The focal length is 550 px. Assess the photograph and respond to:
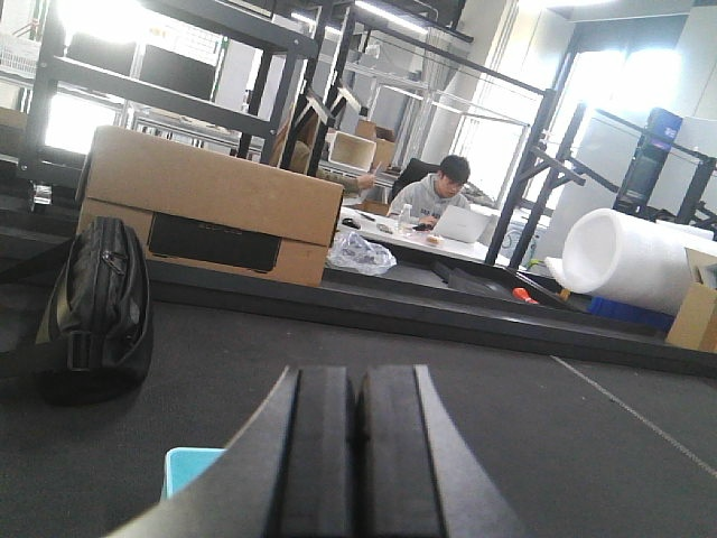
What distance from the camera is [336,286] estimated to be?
1425 millimetres

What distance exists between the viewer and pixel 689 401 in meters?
1.334

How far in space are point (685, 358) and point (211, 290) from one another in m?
1.335

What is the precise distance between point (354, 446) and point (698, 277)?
2.211 metres

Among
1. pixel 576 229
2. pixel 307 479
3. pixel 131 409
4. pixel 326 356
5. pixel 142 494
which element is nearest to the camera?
pixel 307 479

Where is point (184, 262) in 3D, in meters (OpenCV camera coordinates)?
(-0.323, 0.033, 1.110)

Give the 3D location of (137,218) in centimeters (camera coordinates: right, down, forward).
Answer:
(-39.7, -5.4, 105.8)

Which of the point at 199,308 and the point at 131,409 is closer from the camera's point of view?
the point at 131,409

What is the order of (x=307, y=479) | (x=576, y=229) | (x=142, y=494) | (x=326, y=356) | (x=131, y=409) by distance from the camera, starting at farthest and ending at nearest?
(x=576, y=229), (x=326, y=356), (x=131, y=409), (x=142, y=494), (x=307, y=479)

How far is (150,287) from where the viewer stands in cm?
107.5

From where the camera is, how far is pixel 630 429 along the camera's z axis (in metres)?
1.087

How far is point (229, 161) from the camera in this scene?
1028 mm

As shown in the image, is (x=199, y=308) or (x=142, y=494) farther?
(x=199, y=308)

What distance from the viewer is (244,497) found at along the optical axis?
0.245ft

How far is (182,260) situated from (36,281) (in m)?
0.256

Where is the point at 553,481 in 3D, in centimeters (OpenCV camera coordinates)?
(31.0, 35.0, 83.1)

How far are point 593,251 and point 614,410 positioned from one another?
101.4 centimetres

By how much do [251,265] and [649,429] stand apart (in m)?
0.866

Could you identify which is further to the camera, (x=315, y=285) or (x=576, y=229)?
(x=576, y=229)

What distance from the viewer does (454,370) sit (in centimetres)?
113.2

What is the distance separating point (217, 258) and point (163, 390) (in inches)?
15.27

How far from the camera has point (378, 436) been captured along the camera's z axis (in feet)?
0.287

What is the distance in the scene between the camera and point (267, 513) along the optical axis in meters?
0.072
